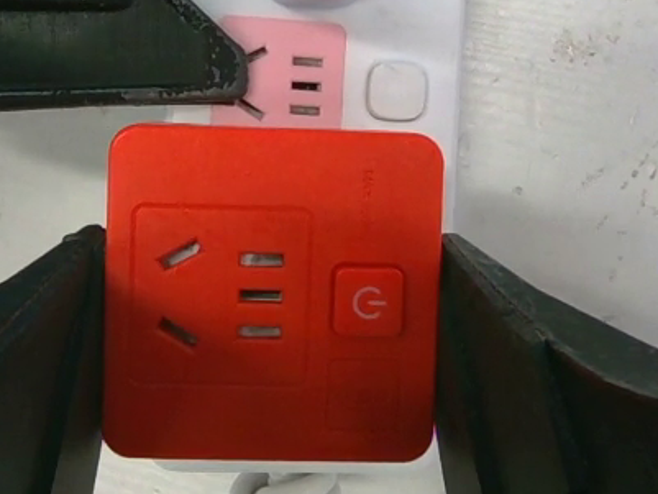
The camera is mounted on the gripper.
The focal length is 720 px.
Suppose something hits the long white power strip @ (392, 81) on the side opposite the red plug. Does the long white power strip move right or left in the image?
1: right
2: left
2
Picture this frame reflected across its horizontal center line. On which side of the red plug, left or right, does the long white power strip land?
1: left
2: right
2
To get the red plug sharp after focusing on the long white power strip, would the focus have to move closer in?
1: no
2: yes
2
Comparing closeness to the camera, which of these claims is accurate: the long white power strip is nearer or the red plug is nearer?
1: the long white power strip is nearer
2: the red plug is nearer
2
